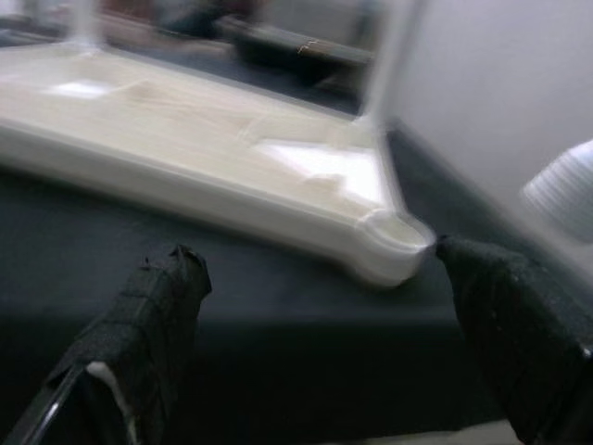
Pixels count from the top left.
Q1. For my depth test, please say which of the surface at (530, 409) and the surface at (114, 192) is the farther object.
A1. the surface at (114, 192)

Q2. Say the depth of the surface at (263, 40).
A2. 858 millimeters

Q3. What's the depth of the surface at (314, 326) in this frame?
A3. 246 millimeters

Q4. Checking: how far is the surface at (164, 296) from my camera right now?
A4. 73 millimeters

Q5. Depth of the surface at (296, 31) from the viewer?
A5. 857 millimeters

